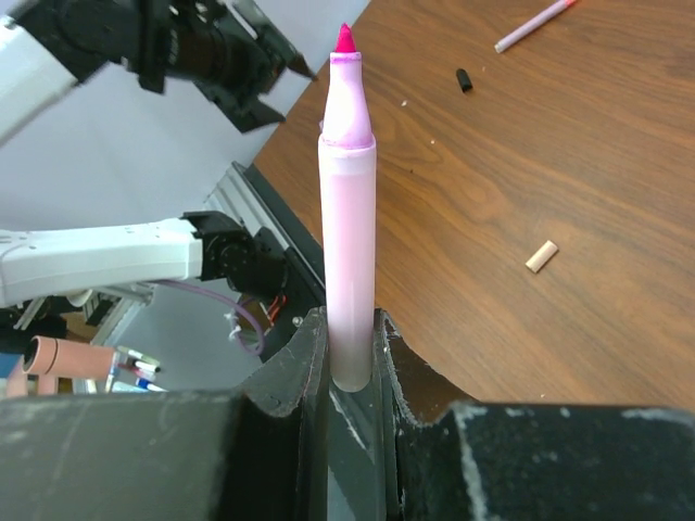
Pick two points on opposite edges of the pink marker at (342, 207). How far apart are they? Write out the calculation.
Physical span: about 1.4 cm
Edge pixels: (321, 207), (375, 207)
Span in pixels = 375 - 321 = 54 px
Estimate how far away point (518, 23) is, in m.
0.492
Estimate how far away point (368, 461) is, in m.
0.431
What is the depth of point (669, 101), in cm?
36.8
